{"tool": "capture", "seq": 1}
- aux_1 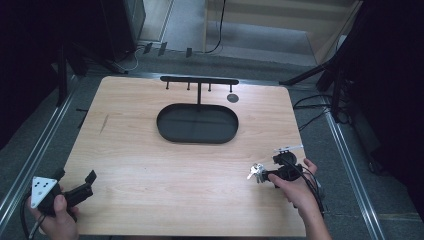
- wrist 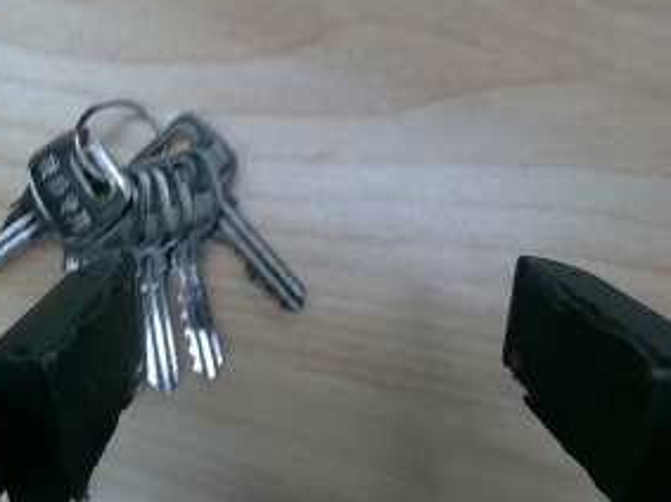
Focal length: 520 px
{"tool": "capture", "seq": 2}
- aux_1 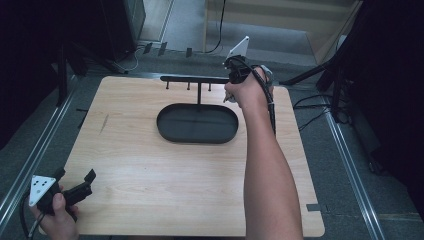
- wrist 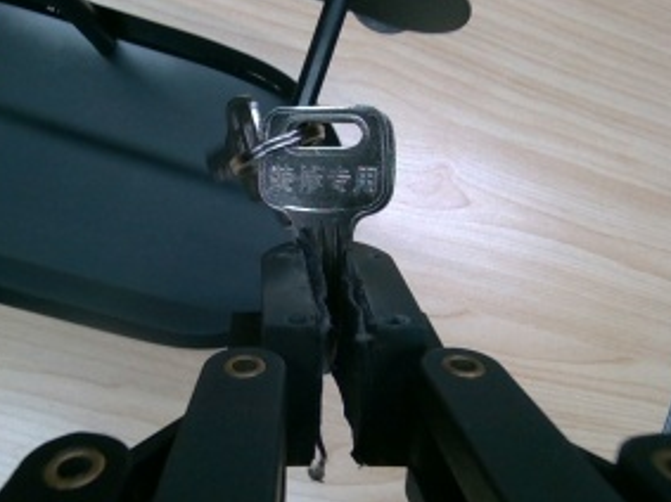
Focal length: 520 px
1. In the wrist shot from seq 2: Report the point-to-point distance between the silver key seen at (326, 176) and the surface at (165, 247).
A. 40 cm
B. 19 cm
B
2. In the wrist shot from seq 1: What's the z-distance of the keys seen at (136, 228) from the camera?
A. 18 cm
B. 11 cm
B
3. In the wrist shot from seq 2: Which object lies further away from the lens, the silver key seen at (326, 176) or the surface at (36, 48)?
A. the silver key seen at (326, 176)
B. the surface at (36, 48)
B
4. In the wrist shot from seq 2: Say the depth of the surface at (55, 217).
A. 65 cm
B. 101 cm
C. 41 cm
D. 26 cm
D
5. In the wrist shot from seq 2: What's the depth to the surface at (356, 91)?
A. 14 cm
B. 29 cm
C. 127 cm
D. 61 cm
B
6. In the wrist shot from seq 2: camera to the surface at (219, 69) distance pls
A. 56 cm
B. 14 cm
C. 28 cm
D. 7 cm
C
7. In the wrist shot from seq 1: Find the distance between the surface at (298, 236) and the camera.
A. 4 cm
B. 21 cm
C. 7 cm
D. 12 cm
D
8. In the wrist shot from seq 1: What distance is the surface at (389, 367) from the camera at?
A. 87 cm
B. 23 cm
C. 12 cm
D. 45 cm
C
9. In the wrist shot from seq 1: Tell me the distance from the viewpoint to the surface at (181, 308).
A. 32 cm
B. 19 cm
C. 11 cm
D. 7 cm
C
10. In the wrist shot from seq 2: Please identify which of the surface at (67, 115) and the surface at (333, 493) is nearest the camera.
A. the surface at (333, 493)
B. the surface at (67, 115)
B
